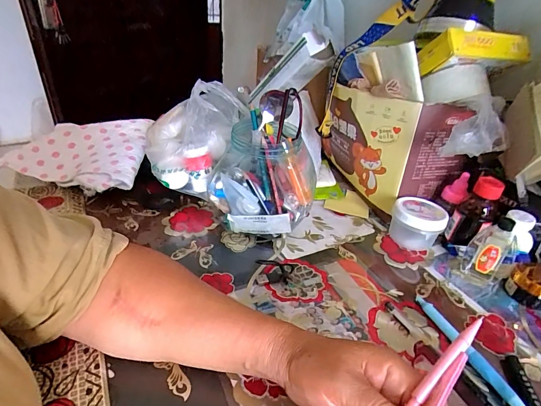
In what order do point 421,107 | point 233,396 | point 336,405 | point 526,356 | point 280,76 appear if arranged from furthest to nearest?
1. point 280,76
2. point 421,107
3. point 526,356
4. point 233,396
5. point 336,405

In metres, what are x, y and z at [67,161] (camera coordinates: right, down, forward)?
(-0.319, -0.065, 0.508)

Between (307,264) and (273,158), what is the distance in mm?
140

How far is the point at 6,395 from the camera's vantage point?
0.20 metres

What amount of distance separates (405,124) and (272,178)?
18.8 cm

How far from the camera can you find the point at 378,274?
1.377 ft

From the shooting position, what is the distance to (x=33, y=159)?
507 millimetres

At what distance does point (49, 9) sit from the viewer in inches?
51.79

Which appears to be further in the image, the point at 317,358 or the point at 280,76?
the point at 280,76

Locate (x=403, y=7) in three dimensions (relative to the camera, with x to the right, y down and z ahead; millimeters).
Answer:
(180, -265, 460)

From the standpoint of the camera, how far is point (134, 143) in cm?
54.3

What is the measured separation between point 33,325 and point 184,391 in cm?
13.2

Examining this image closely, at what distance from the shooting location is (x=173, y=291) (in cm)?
28.5

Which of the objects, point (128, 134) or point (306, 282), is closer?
point (306, 282)

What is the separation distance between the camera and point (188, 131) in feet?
1.50

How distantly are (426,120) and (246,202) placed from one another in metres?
0.25

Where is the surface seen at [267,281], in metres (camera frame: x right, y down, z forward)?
(-0.004, 0.092, 0.389)

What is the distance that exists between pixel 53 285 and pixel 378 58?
43.9cm

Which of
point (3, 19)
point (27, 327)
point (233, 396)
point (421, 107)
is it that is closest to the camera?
point (27, 327)

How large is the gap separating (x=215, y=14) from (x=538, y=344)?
232.6 cm

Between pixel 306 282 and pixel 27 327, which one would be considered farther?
pixel 306 282

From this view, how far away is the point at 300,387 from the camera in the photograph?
0.744 ft

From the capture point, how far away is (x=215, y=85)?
47.9 centimetres
